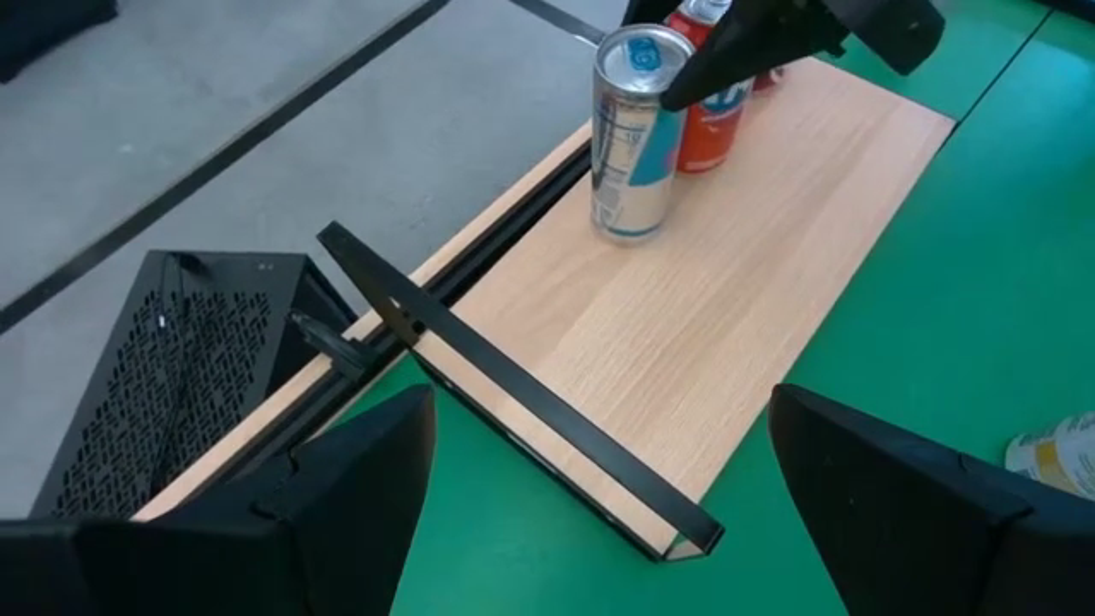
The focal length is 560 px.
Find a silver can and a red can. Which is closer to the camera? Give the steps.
Silver can: pixel (644, 52), depth ≈ 29.9 cm
Red can: pixel (712, 118), depth ≈ 37.3 cm
Comparison: 29.9 < 37.3
Closer to the camera: silver can
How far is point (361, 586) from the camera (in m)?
0.076
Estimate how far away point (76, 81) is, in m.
1.899
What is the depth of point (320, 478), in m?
0.068
